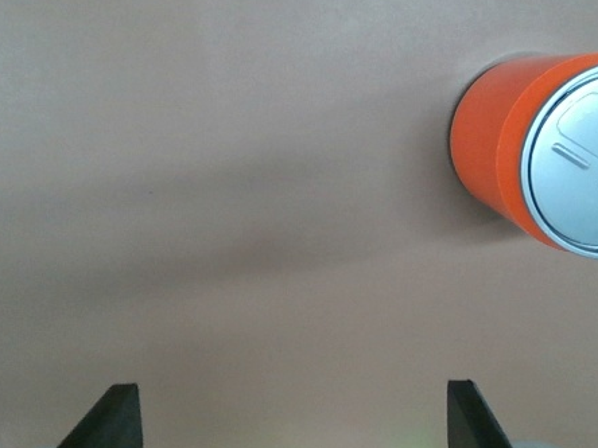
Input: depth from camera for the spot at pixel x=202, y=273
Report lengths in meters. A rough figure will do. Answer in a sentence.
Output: The spot at pixel x=202, y=273 has a depth from the camera of 0.66m.
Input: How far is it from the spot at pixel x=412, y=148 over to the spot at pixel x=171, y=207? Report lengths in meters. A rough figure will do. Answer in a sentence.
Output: Taking depth into account, the spot at pixel x=412, y=148 and the spot at pixel x=171, y=207 are 0.30m apart.
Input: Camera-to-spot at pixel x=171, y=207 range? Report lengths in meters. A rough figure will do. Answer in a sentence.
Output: The spot at pixel x=171, y=207 appears at a camera distance of 0.64m.
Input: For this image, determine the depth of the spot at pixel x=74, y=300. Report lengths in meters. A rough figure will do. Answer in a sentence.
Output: The camera depth at the spot at pixel x=74, y=300 is 0.68m.
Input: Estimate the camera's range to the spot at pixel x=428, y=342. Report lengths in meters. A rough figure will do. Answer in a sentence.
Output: The distance from the camera to the spot at pixel x=428, y=342 comes out to 0.68m.
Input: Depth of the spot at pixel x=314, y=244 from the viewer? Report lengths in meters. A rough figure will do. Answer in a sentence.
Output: The range from the camera to the spot at pixel x=314, y=244 is 0.64m.
